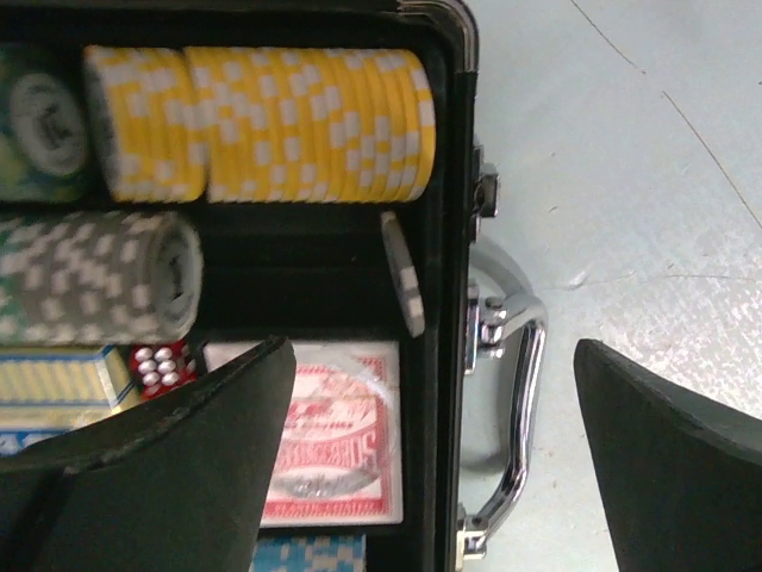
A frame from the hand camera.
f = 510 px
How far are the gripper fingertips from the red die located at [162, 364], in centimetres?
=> 9.3 centimetres.
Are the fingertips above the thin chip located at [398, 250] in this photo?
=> No.
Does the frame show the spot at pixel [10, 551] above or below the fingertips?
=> Below.
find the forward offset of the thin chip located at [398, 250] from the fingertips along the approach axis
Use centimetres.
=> 1.8 centimetres.
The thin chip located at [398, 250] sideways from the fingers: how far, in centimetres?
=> 0.9 centimetres left.
